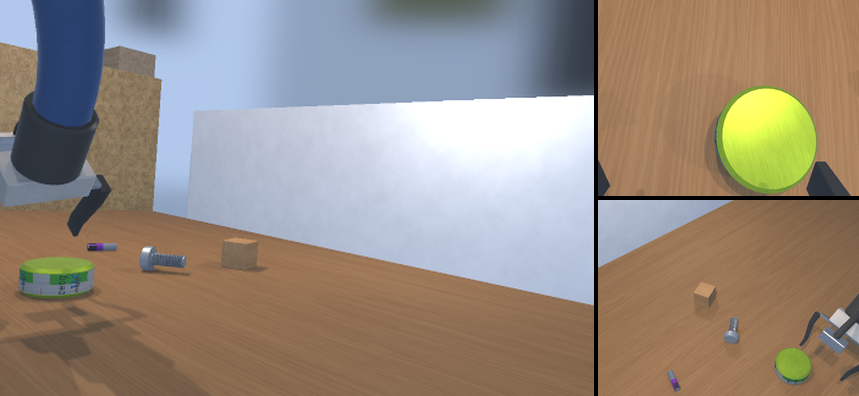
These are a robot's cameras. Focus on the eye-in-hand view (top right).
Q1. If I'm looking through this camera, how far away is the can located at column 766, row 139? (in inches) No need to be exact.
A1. I'd estimate 5 inches.

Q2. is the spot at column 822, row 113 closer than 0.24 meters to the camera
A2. Yes.

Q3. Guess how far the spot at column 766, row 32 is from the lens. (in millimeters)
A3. The spot at column 766, row 32 sits about 198 millimeters away.

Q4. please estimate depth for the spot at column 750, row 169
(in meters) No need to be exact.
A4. 0.13 meters or so.

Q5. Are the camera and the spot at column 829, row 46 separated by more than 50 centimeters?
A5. No.

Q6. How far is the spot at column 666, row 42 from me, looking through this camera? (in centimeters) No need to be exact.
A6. 18 centimeters.

